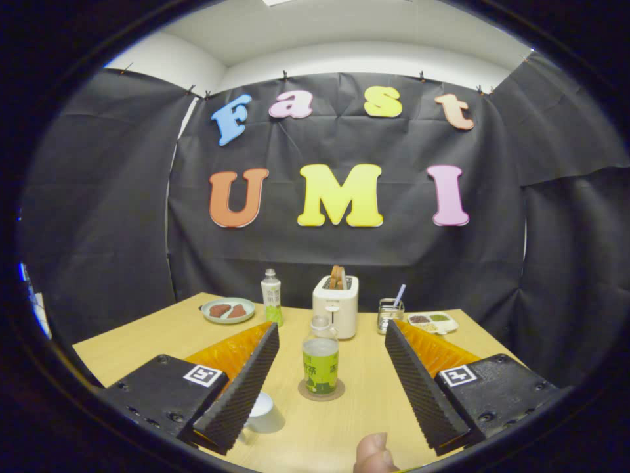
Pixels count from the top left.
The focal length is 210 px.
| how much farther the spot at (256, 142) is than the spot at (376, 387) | 58.3cm |
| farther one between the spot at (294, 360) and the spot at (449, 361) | The spot at (294, 360) |
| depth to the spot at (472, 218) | 69.9cm |
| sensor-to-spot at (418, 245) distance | 75.0cm |
